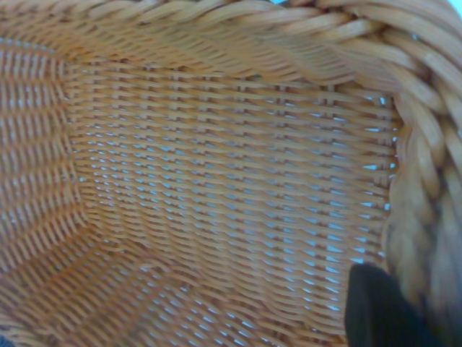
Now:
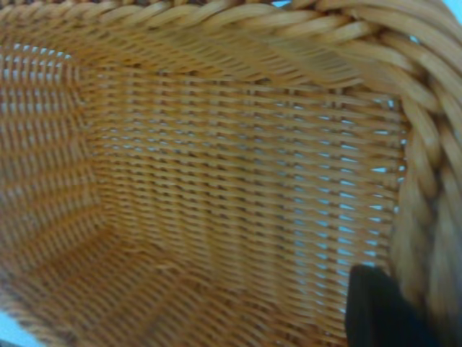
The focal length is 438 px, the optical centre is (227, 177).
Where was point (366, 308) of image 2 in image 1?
on the gripper
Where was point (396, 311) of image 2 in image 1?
on the gripper
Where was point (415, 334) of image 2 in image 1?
on the gripper
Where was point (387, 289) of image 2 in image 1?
on the gripper
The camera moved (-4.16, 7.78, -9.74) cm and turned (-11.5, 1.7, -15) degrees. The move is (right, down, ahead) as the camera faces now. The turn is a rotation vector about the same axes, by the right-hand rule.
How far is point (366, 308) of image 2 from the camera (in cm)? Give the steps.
Match in image 1: it moves with the camera, so can't triangulate
Depth by eye ≈ 10.1 cm
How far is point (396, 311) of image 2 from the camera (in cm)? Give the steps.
Match in image 1: it moves with the camera, so can't triangulate
Depth by eye ≈ 9.5 cm
